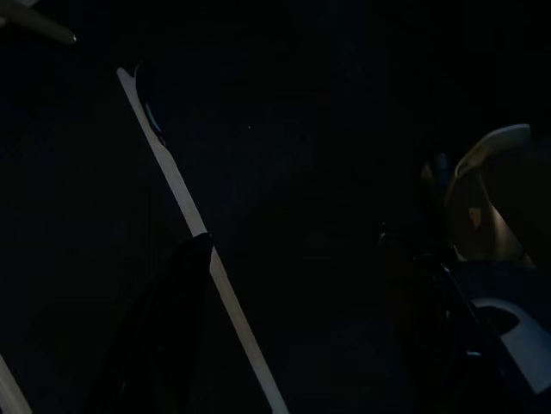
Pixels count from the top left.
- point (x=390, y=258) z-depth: 97 mm
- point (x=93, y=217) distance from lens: 382 mm
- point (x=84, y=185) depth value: 377 mm
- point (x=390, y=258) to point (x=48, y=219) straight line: 415 mm
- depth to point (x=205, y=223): 367 mm
